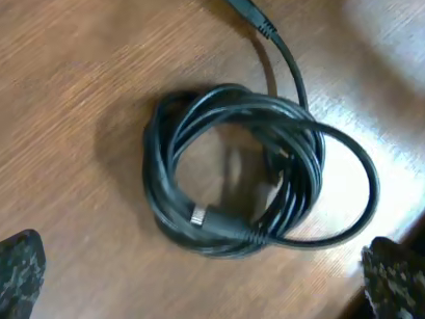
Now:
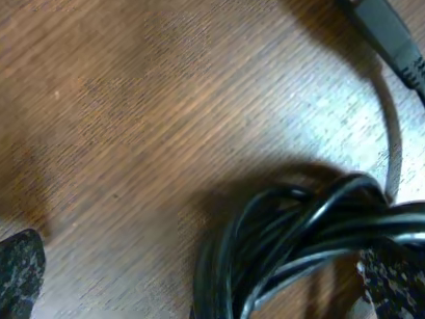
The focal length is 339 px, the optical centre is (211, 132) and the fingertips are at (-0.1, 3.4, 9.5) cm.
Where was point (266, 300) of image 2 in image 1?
[185, 152]
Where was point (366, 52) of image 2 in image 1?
[244, 22]
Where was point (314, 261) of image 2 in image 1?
[208, 118]
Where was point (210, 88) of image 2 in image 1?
[154, 36]
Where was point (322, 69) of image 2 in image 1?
[218, 30]
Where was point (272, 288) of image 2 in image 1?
[186, 140]
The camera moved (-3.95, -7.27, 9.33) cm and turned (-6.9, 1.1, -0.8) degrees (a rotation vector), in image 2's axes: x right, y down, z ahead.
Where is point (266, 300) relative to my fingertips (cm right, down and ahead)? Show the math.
Same point in image 1: (185, 152)
Lens distortion: small
Without the rotation = (185, 152) rotated by (6.9, -1.1, 0.8) degrees = (178, 111)
Parallax in y = 111 − 300 = -189 px
Pixels from centre = 111 − 132 = -21 px
Depth = (focal length × move down − pixels from centre × move ahead) / parallax = (339 × (-7.27) − (-21) × 9.33) / (-189) = (-2464.53 − (-195.93)) / (-189) = -2268.6 / (-189) = 12.0 cm
Right of the camera = (x − centre x) × depth / focal length = (266 − 211) × 12.0 / 339 = 1.9 cm
Down from the camera = (y − centre y) × depth / focal length = (300 − 132) × 12.0 / 339 = 5.9 cm
From the fingertips = (right, down, depth) − fingertips = (1.9, 5.9, 12.0) − (-0.1, 3.4, 9.5) = (2.0, 2.5, 2.5) cm
Would closing now pinch that exact spot? no
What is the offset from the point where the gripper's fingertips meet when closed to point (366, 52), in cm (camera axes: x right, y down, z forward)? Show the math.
Same point in image 1: (244, 22)
Lens distortion: small
Without the rotation = (244, 22) rotated by (6.9, -1.1, 0.8) degrees = (241, -24)
Parallax in x = 241 − 366 = -125 px
Pixels from centre = 241 − 211 = 30 px
Depth = (focal length × move right − pixels from centre × move ahead) / parallax = (339 × (-3.95) − 30 × 9.33) / (-125) = (-1339.05 − 279.9) / (-125) = -1618.95 / (-125) = 13.0 cm
Right of the camera = (x − centre x) × depth / focal length = (366 − 211) × 13.0 / 339 = 5.9 cm
Down from the camera = (y − centre y) × depth / focal length = (52 − 132) × 13.0 / 339 = -3.1 cm
From the fingertips = (right, down, depth) − fingertips = (5.9, -3.1, 13.0) − (-0.1, 3.4, 9.5) = (6.0, -6.5, 3.5) cm
Would closing now pinch that exact spot? no
